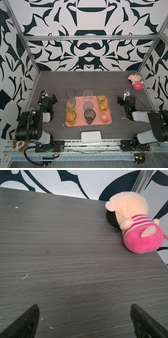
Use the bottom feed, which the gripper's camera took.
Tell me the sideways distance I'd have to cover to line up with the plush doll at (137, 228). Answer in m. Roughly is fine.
right 0.12 m
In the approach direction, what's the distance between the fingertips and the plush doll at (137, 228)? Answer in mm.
157 mm
